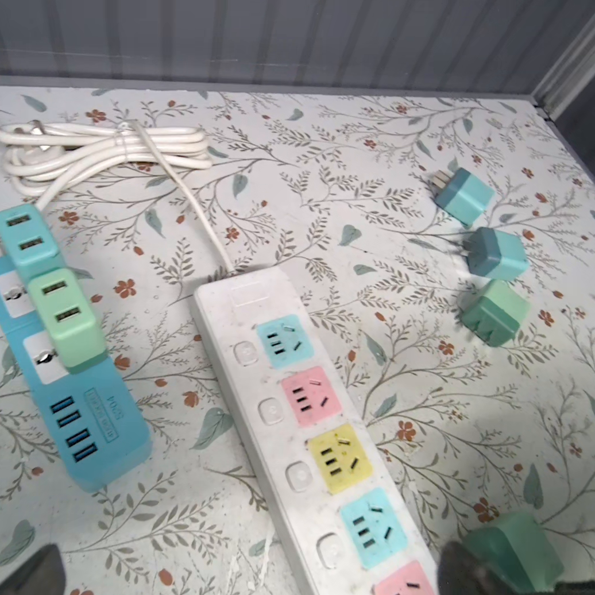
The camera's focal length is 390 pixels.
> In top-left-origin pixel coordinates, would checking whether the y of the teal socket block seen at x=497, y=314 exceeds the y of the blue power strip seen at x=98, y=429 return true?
No.
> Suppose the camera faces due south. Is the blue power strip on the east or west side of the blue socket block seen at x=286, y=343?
East.
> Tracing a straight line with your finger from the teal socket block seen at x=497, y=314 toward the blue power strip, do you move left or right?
Left.
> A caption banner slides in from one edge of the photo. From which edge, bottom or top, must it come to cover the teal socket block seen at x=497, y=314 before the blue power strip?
Top.
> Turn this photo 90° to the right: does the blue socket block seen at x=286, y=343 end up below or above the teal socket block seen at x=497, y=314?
Above.
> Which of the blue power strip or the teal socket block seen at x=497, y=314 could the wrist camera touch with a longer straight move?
The teal socket block.
